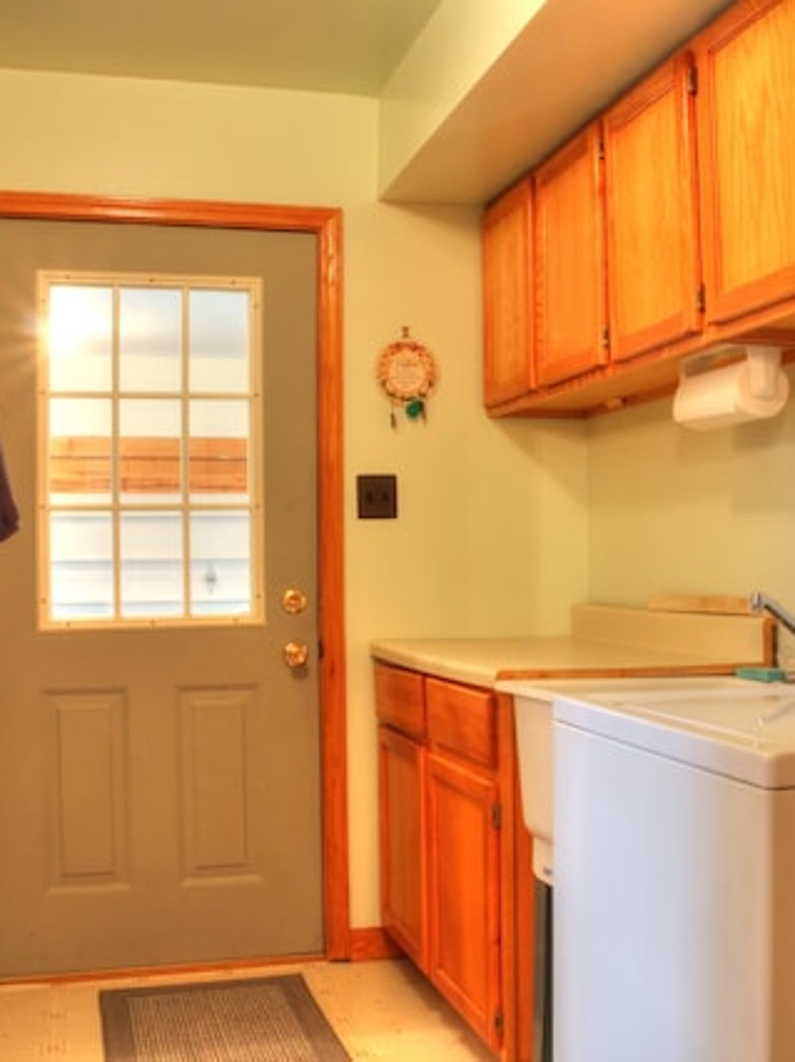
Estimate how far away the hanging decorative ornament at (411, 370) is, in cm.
354.7
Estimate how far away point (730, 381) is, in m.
2.50
